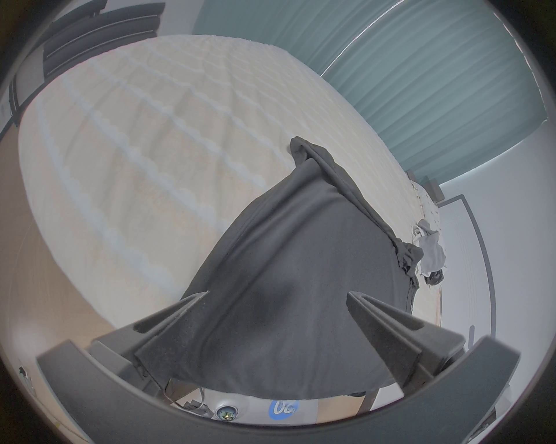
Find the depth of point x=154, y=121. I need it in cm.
13.9

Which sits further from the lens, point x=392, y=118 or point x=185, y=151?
point x=392, y=118

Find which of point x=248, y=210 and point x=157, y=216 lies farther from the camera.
point x=248, y=210

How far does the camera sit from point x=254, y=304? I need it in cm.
14.2

